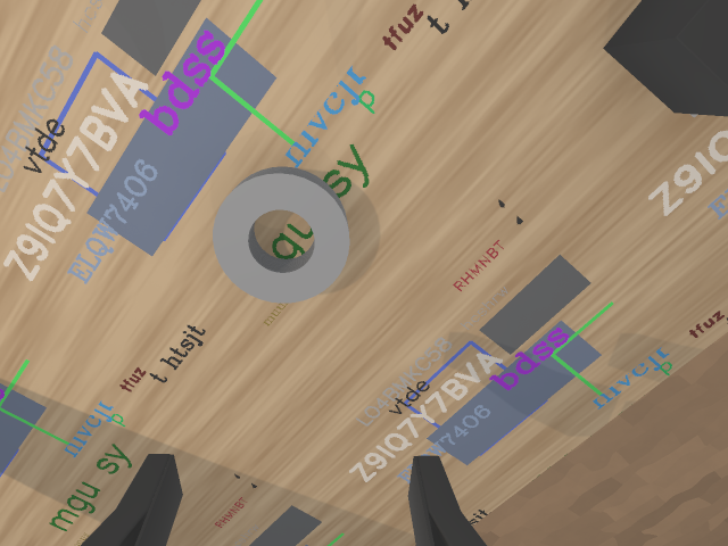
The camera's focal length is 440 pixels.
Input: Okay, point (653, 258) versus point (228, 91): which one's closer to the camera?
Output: The nearer one is point (228, 91).
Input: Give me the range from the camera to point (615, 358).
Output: Close to 0.274 meters.
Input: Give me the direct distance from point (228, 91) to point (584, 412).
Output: That's roughly 0.280 meters.
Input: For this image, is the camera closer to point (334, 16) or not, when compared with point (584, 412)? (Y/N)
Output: Y.
